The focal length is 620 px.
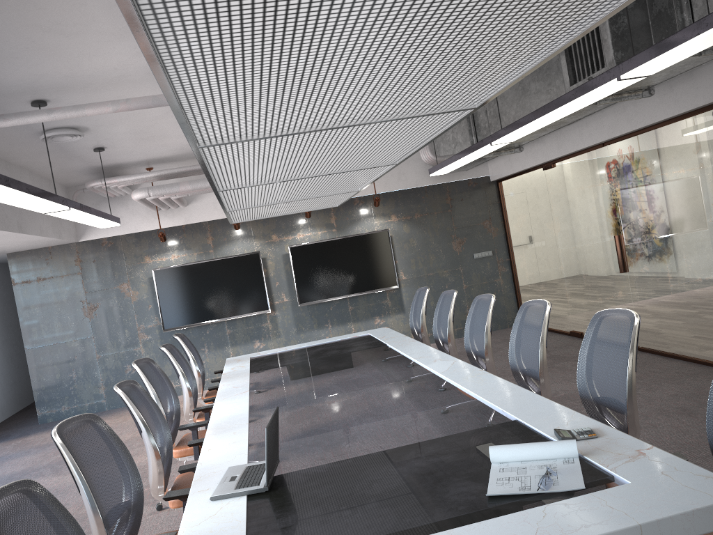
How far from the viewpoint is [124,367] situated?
924 centimetres

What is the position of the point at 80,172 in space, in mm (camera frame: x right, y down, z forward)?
(-3641, -1253, 8143)

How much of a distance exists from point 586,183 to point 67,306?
7426 millimetres

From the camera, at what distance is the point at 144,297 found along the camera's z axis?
30.4 ft

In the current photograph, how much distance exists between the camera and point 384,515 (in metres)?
2.27

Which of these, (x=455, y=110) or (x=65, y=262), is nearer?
(x=455, y=110)

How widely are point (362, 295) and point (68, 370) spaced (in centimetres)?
453

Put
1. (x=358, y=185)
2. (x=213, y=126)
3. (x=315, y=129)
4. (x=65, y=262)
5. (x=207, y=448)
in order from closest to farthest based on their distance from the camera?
1. (x=213, y=126)
2. (x=315, y=129)
3. (x=207, y=448)
4. (x=358, y=185)
5. (x=65, y=262)

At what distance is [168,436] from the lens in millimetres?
4050

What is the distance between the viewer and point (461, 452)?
278 centimetres

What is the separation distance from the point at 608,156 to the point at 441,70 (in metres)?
5.53

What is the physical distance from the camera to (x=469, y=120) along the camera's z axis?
26.4 feet

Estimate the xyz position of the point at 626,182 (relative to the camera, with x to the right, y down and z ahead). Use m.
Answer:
(2.99, -0.95, 6.85)

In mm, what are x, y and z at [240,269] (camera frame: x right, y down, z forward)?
(-1763, 37, 9391)

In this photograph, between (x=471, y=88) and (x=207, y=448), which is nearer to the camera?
(x=471, y=88)

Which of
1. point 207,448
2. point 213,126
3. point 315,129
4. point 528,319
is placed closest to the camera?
point 213,126

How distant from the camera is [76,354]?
912cm

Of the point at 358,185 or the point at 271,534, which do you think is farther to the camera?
the point at 358,185

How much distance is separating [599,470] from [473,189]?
813cm

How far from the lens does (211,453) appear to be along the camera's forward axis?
135 inches

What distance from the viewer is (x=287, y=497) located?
260 cm

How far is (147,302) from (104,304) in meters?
0.61

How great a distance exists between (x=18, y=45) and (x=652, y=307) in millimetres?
6383
